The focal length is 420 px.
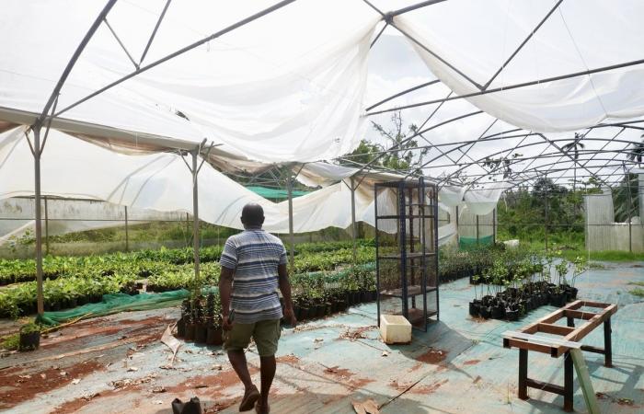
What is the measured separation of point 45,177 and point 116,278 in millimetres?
2452

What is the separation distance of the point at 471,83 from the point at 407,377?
3276 mm

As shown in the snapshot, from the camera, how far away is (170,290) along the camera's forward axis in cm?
919

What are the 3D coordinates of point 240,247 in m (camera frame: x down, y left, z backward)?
(0.30, 0.61, -3.11)

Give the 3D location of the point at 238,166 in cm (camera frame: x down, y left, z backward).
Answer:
(-82, 166, -833)

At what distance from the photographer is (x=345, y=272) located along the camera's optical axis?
845 centimetres

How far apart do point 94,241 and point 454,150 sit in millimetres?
11864

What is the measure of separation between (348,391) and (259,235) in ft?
5.80

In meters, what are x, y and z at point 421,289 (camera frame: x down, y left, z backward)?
(1.18, -1.43, -5.99)

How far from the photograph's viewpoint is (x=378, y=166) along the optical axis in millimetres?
12188

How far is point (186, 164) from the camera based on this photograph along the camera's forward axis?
7.85m

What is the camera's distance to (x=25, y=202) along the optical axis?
12.6 meters

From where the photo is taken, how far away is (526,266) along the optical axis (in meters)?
7.94

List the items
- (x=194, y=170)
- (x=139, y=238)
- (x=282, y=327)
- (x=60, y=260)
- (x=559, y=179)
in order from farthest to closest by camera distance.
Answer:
(x=559, y=179)
(x=139, y=238)
(x=60, y=260)
(x=194, y=170)
(x=282, y=327)

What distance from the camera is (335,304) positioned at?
7.13 m

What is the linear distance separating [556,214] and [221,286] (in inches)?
876

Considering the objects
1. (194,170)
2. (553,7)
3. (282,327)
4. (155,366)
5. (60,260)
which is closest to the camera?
(553,7)

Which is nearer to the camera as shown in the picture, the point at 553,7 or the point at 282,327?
the point at 553,7

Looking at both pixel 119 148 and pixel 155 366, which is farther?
pixel 119 148

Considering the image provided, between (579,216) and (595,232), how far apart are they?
401 cm

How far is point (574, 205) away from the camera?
1845 cm

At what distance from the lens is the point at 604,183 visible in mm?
16078

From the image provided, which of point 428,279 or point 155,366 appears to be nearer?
point 155,366
